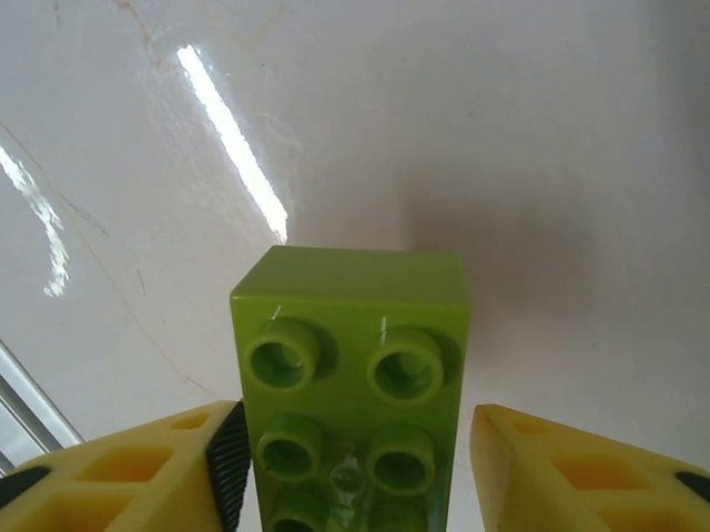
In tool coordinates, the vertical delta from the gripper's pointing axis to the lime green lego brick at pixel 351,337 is 3cm up.
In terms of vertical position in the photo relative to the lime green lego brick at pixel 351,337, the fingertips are further down.
